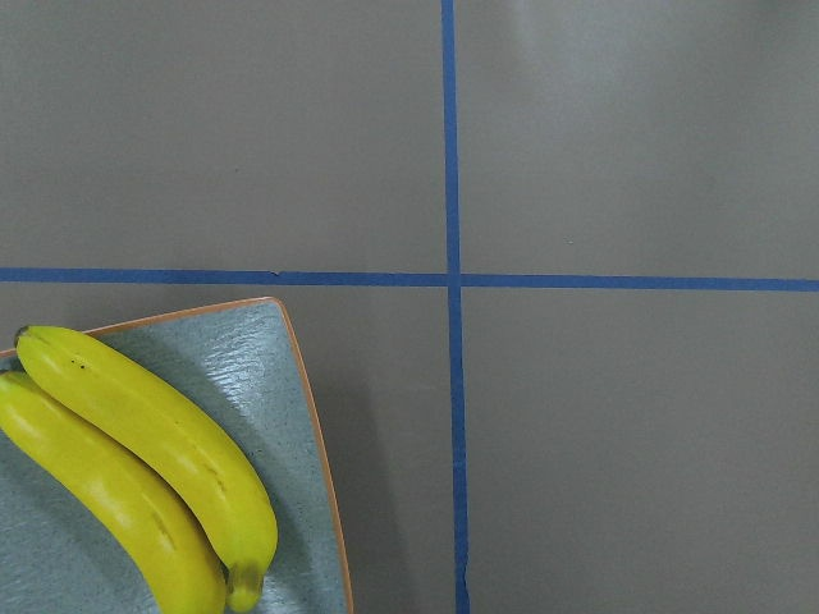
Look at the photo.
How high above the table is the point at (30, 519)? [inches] 1.8 in
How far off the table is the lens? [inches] 17.5 in
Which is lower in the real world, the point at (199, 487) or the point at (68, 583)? the point at (68, 583)
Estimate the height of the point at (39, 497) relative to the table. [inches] 1.8 in
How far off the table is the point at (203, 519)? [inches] 2.9 in
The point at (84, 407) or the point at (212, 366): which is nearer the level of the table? the point at (212, 366)
